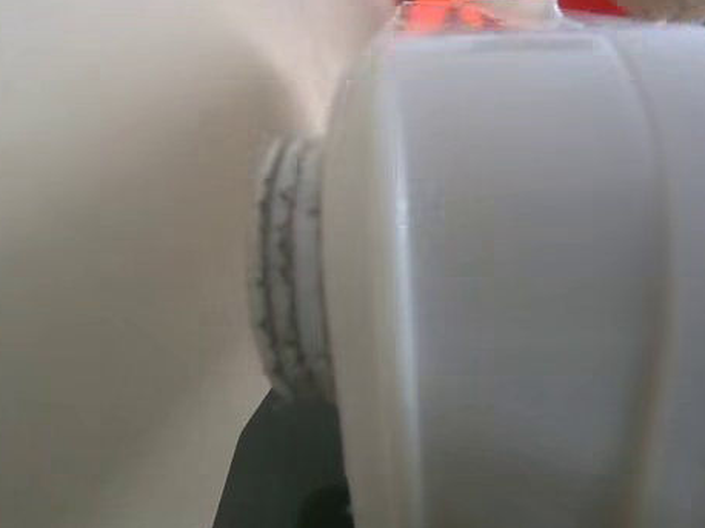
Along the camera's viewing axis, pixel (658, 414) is five centimetres out.
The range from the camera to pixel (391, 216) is five centimetres.
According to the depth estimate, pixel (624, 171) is five centimetres from the camera.
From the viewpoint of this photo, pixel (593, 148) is five centimetres away.
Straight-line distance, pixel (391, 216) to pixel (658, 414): three centimetres.
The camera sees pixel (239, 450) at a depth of seven centimetres.
